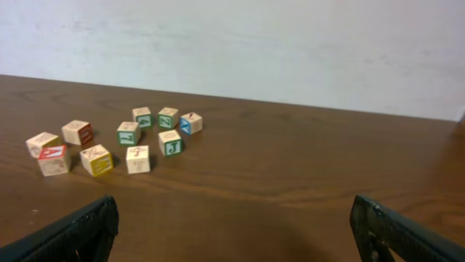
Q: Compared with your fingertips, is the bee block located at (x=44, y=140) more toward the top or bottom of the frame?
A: The bee block located at (x=44, y=140) is nearer the top of the frame than the fingertips.
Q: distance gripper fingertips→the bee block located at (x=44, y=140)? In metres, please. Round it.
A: Something like 0.37 m.
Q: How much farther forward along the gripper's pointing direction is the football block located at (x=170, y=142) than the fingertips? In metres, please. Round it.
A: Looks like 0.26 m.
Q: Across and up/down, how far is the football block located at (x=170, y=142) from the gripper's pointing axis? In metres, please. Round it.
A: Aligning the claw with the football block located at (x=170, y=142) in the gripper's frame takes 0.10 m left and 0.10 m down.
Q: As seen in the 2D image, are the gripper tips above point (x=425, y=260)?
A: Yes.
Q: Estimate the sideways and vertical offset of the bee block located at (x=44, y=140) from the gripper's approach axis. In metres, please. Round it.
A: The alignment correction needed for the bee block located at (x=44, y=140) in the gripper's frame is 0.28 m left and 0.09 m down.
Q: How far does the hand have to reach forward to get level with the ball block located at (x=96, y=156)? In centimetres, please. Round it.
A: Approximately 21 cm.
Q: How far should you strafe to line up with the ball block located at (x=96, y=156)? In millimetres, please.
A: Roughly 188 mm left for the ball block located at (x=96, y=156).
